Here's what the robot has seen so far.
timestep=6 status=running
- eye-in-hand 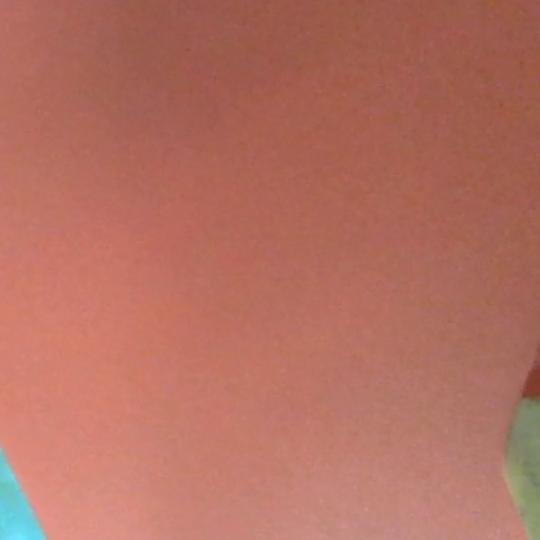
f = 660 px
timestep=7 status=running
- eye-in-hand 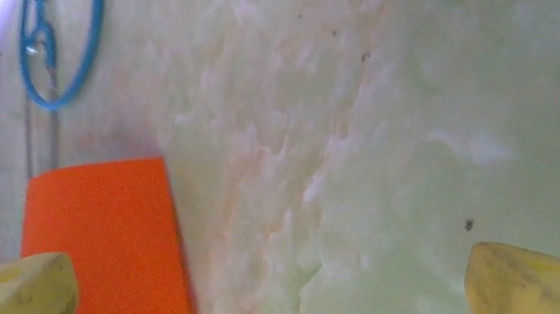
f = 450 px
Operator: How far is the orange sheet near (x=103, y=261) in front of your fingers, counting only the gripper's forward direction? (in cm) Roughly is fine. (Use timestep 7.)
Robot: 11 centimeters
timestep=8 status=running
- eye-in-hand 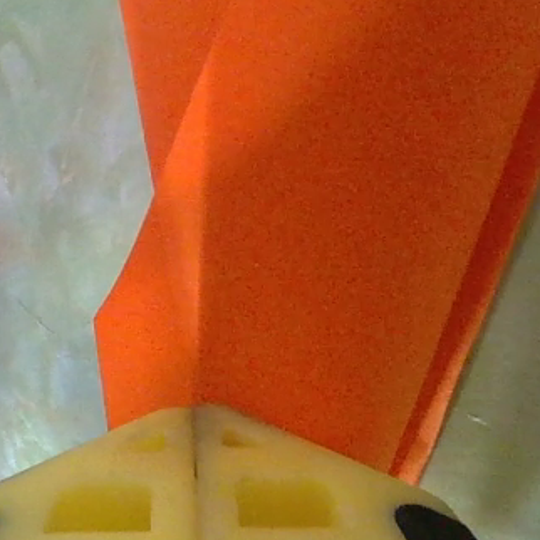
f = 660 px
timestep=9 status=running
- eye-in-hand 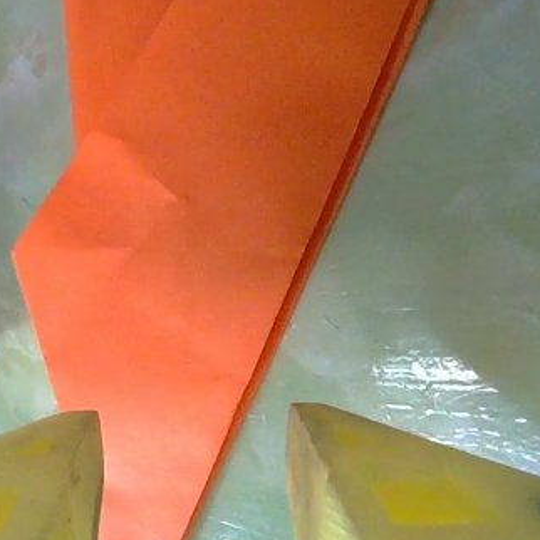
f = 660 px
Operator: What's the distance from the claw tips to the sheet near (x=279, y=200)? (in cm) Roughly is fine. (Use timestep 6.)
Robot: 4 centimeters
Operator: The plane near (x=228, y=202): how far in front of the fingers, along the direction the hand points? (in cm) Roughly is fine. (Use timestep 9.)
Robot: 3 centimeters
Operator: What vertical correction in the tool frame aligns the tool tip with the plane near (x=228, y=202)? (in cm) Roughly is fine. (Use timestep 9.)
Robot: 2 centimeters up
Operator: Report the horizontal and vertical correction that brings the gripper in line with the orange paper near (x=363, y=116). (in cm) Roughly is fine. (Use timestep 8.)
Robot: 2 centimeters to the right, 5 centimeters up
